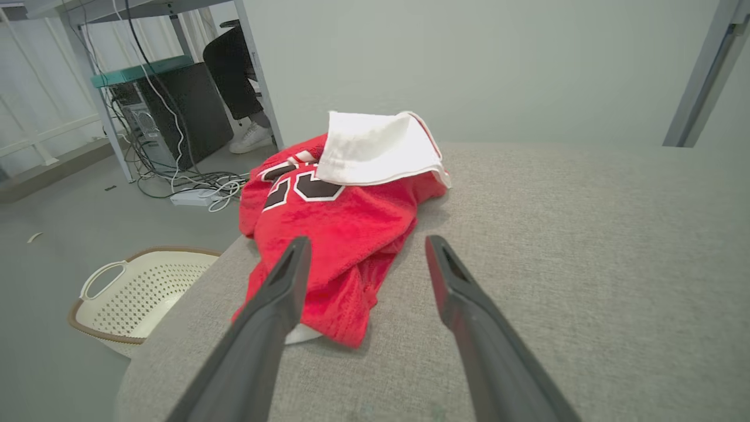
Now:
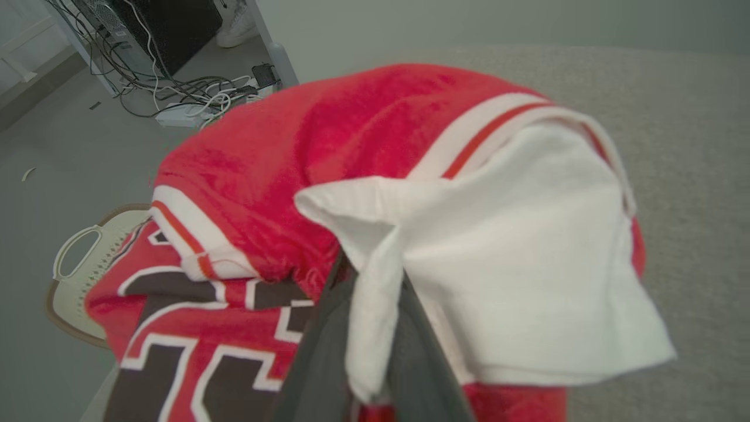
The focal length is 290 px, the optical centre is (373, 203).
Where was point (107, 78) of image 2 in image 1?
[129, 167]
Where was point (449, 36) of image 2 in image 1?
hidden
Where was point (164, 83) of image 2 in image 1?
[181, 174]
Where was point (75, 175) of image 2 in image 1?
[77, 243]
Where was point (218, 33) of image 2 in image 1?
[231, 143]
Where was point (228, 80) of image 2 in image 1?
[237, 174]
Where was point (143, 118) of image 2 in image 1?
[157, 198]
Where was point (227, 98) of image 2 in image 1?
[237, 185]
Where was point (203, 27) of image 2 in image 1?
[219, 137]
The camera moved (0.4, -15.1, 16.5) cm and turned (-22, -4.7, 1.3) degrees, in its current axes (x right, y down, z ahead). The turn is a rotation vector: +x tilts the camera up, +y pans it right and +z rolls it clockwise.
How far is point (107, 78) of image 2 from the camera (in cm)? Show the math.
Match in image 1: (129, 167)
Lens distortion: too large to triangulate
Depth by eye ~ 117.3 cm
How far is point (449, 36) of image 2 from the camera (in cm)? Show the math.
Match in image 1: hidden, so can't triangulate
Depth by eye ~ 46.3 cm
